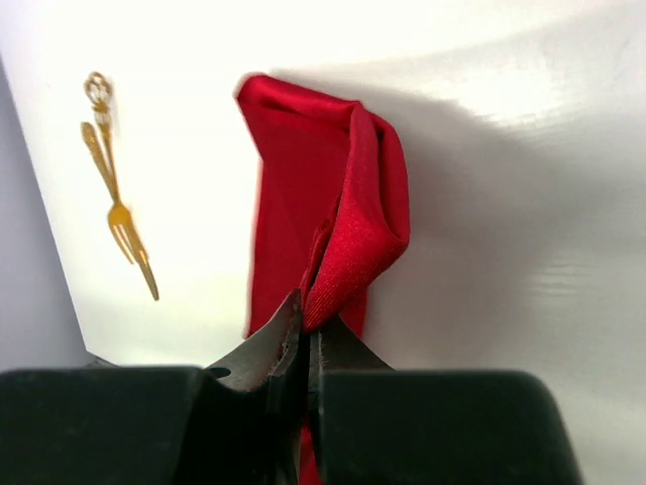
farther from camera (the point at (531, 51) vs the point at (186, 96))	The point at (186, 96)
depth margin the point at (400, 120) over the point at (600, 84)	0.057 m
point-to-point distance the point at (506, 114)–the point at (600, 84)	0.037 m
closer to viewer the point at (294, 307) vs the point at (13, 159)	The point at (294, 307)
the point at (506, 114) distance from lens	0.186 m
